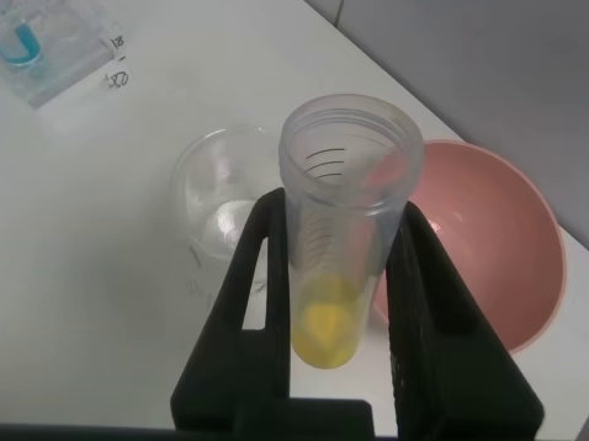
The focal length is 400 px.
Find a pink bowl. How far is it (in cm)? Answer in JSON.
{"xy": [483, 206], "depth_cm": 31.1}
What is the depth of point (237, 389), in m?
0.07
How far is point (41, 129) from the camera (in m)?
0.32
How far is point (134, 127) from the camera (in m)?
0.33
